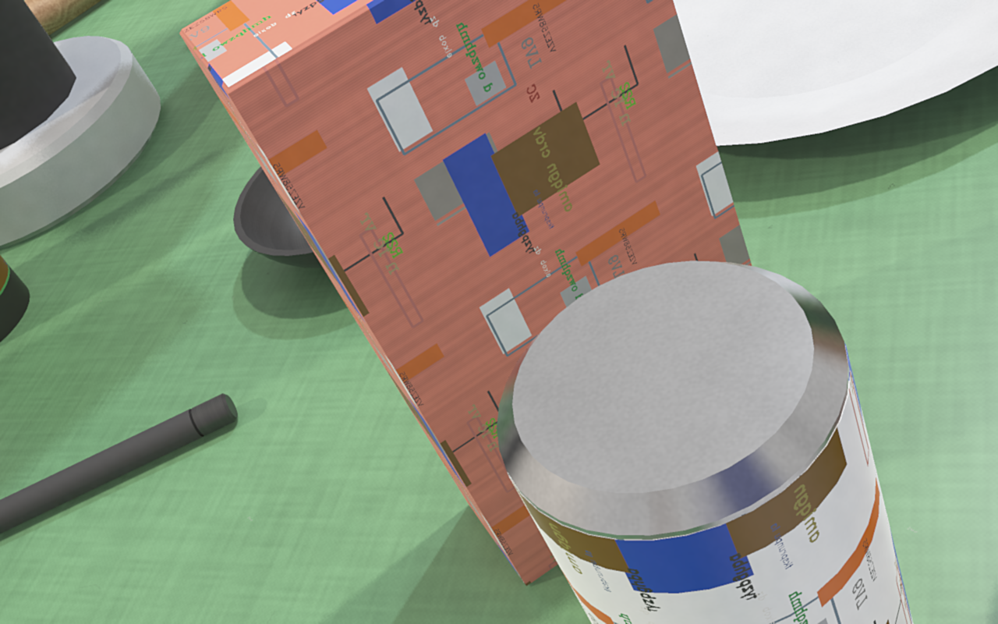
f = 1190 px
Q: I need the actual distance from the spot at x=649, y=349 to the spot at x=708, y=444, not the on-screen one. Tell me briefly.
A: Around 2.2 cm, point to point.
Q: What's the range from the camera to the box located at x=474, y=182? Answer in a sentence.
A: Its depth is about 25.1 cm.
Q: i need the depth for the spot at x=649, y=349
Tell me briefly.
A: 17.7 cm from the camera.
Q: What is the direct line distance between the box located at x=474, y=182 and the spot at x=861, y=363? Tell me briefly.
A: approx 14.3 cm
